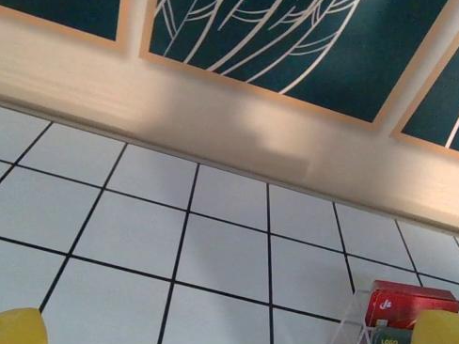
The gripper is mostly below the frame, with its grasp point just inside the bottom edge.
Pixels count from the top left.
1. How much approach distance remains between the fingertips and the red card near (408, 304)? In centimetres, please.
17.7 cm.
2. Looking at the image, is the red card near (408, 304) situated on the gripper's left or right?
Right.
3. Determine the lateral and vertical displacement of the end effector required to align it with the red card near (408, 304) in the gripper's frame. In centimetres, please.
Right by 15.9 cm and down by 15.7 cm.
